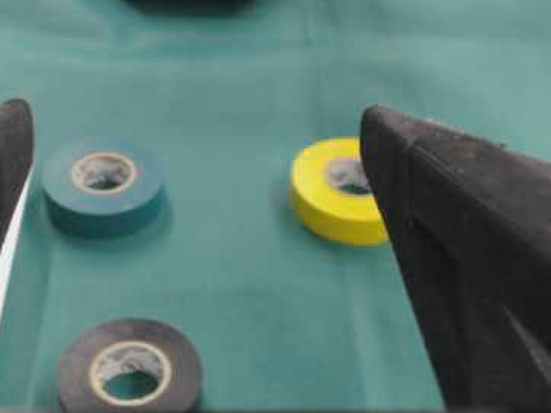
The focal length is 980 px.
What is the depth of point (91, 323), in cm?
50.5
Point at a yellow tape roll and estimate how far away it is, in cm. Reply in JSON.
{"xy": [334, 201], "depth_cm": 56.0}
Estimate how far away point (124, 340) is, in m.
0.473
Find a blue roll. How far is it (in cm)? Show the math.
Position in the image: (103, 182)
Edge pixels: (45, 187), (161, 187)
Size in pixels = 161 - 45 = 116 px
Physical size ≈ 6.7 cm
Depth = focal length × physical size / size in pixels = 980 × 6.7 / 116 = 56.6 cm
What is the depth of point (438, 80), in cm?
68.8
